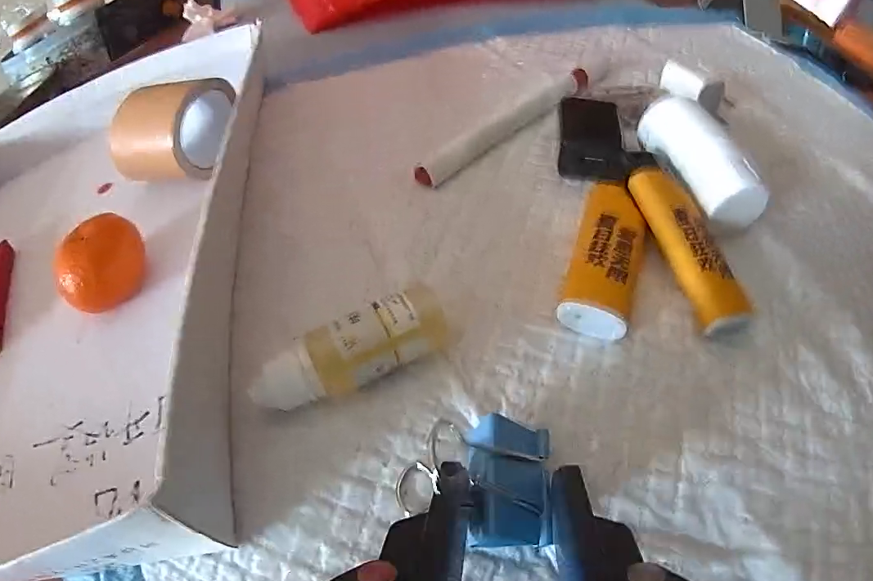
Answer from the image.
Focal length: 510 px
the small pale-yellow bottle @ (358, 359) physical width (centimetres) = 2
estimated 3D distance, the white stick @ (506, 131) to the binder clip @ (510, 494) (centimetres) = 18
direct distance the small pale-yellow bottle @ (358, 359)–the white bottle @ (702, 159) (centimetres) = 15
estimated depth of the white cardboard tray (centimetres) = 13
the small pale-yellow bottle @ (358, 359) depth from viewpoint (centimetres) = 14
